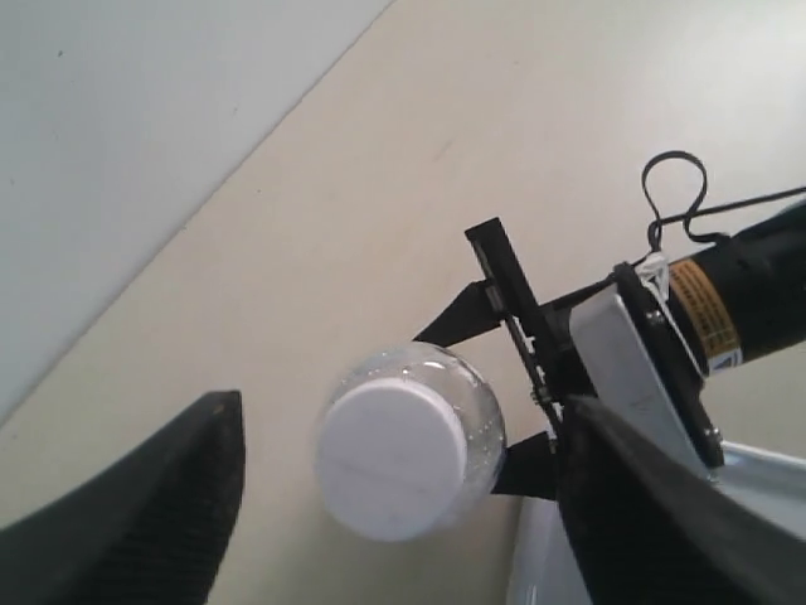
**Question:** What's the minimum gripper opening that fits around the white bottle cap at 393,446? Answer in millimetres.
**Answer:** around 37 mm

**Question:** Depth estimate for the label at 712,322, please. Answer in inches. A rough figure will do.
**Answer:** around 11 in

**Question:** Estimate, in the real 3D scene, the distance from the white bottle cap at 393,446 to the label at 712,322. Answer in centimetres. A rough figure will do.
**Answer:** around 18 cm

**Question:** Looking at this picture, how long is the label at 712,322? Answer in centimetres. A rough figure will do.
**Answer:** around 5 cm

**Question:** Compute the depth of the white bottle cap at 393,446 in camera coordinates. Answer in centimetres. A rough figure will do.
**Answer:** around 15 cm

